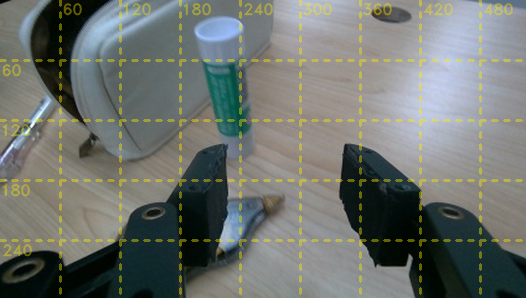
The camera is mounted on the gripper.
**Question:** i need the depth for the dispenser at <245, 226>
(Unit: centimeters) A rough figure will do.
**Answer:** approx. 16 cm

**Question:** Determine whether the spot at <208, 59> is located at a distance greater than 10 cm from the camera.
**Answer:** yep

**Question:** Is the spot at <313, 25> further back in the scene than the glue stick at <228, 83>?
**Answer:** yep

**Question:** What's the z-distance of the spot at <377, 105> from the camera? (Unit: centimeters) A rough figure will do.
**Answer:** approx. 24 cm

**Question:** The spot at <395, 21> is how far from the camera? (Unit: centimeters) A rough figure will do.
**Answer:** approx. 36 cm

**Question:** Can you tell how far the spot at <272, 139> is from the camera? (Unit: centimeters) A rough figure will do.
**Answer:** approx. 22 cm

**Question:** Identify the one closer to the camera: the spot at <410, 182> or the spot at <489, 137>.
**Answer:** the spot at <410, 182>

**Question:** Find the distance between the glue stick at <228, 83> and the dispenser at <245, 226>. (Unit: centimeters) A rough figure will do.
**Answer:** approx. 8 cm

